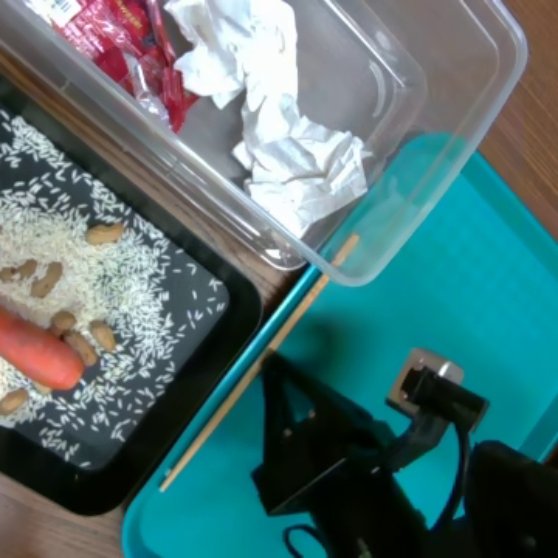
What lateral offset separates the carrot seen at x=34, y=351 from the gripper's fingertips? Use a full sentence.
The lateral move that lines the hand up with the carrot is 118 millimeters left.
How far does the hand need to go straight ahead to be even with the carrot? Use a full sentence.
Ignoring sideways offset, the carrot is ahead of the fingertips along the gripper's axis by 186 millimeters.
Looking at the image, is the thin wooden stick situated on the gripper's left or right? Use a full sentence.
With the gripper as reference, the thin wooden stick sits to the right.
If the end effector travels 490 millimeters straight along where it's pointed, does it stop short of the thin wooden stick? (Y/N)
N
